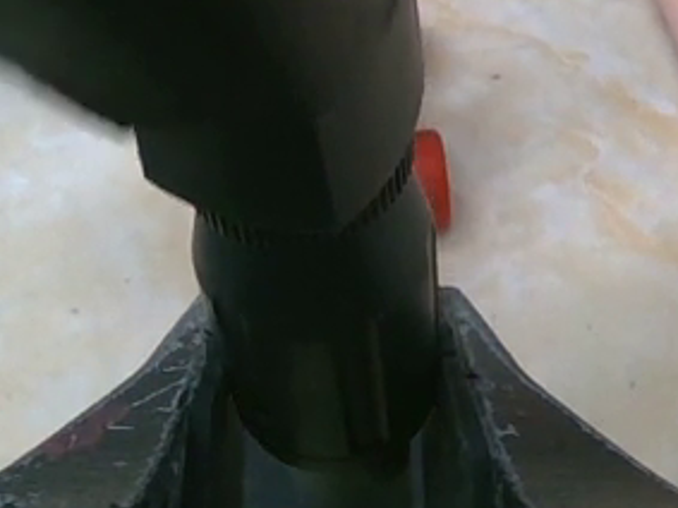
In camera coordinates, the spot at (410,370) has a depth of 12.1 centimeters.
Looking at the spot at (377,10) and the spot at (657,415), the camera sits closer to the spot at (377,10).
The camera sees the spot at (643,104) at a depth of 29.4 centimeters.
